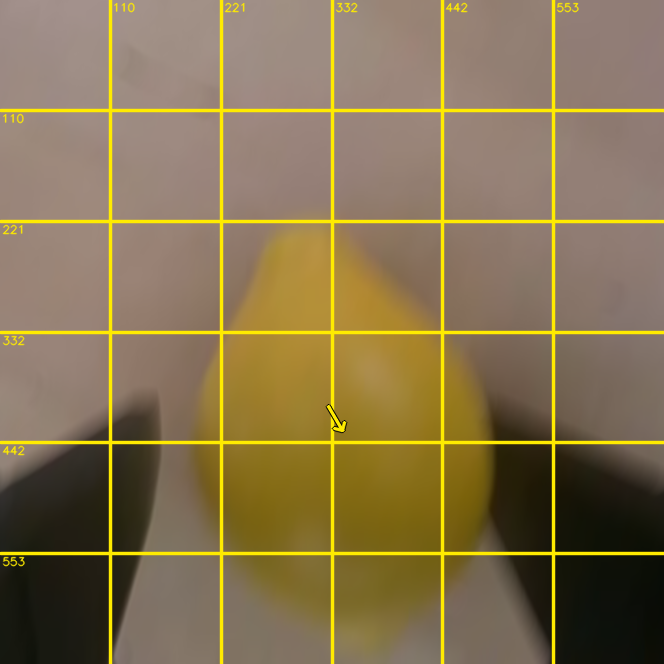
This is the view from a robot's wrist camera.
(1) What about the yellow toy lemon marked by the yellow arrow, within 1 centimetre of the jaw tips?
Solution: nope
